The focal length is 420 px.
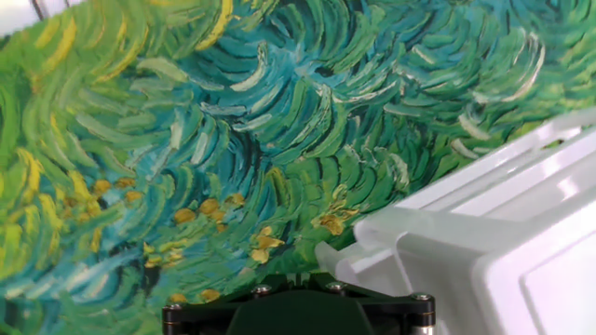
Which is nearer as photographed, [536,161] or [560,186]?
[560,186]

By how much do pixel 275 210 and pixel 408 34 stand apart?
198 millimetres

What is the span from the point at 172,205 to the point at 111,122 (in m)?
0.083

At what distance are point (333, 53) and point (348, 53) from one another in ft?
0.044

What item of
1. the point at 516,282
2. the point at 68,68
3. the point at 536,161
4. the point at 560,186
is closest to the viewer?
the point at 516,282

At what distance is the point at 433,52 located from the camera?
384mm

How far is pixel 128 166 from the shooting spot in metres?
0.341

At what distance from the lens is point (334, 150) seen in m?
0.366

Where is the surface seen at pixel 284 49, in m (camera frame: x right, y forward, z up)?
(-0.015, 0.364, 0.107)

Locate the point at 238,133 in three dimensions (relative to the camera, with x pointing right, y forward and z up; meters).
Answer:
(-0.053, 0.355, 0.034)

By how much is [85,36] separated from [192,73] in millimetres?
88

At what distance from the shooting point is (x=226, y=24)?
1.173 feet

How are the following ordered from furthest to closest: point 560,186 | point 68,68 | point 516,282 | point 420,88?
point 420,88
point 68,68
point 560,186
point 516,282

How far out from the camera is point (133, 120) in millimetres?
343

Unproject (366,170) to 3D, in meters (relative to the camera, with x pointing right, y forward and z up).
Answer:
(0.057, 0.370, 0.002)

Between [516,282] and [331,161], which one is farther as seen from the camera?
[331,161]

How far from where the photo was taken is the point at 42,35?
33.5 cm

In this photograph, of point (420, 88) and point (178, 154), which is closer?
point (178, 154)

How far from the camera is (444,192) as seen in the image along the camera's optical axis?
0.364 meters

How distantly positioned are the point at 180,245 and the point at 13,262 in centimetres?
12.6

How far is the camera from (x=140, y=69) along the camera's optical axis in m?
0.346

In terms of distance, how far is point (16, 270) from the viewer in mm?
326

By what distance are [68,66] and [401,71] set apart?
27.9 centimetres
